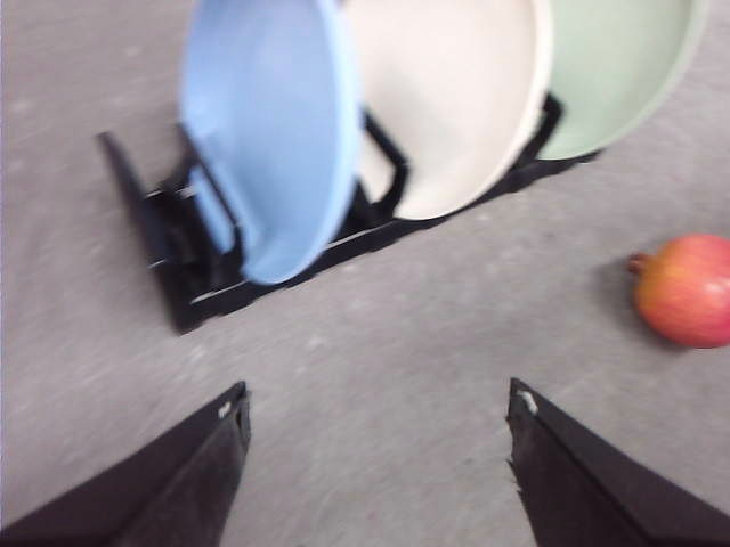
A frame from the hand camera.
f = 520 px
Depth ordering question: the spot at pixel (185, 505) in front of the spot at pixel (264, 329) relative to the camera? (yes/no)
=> yes
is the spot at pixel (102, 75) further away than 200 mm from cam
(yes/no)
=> yes
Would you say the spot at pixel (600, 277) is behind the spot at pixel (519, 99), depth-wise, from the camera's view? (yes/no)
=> yes
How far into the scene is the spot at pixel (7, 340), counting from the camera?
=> approximately 341 mm
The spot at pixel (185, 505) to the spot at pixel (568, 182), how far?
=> approximately 462 mm
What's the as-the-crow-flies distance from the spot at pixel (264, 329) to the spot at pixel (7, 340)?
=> approximately 165 mm
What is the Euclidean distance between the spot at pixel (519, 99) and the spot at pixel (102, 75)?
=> approximately 401 mm
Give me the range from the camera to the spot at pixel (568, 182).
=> approximately 482 mm
